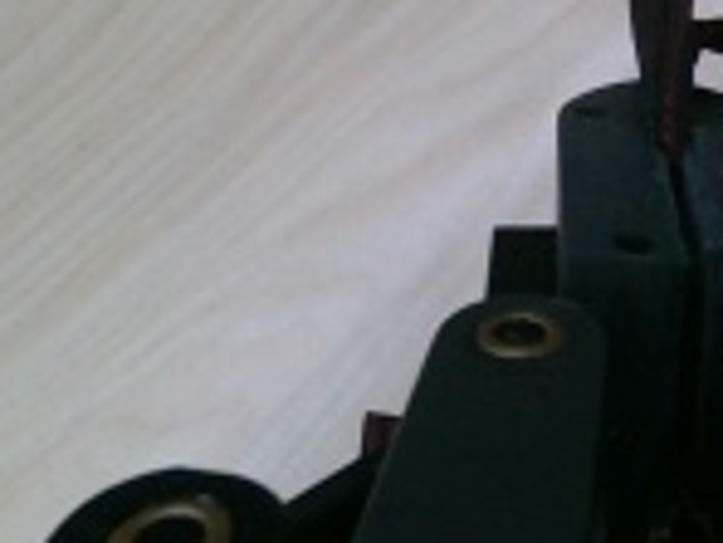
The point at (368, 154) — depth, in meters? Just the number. 0.256
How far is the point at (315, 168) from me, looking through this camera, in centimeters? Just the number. 26.0
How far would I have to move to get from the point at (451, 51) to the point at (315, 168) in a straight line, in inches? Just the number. 1.7
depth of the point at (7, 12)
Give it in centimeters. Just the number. 30.6
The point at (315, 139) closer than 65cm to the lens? yes
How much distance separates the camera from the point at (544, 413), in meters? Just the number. 0.069
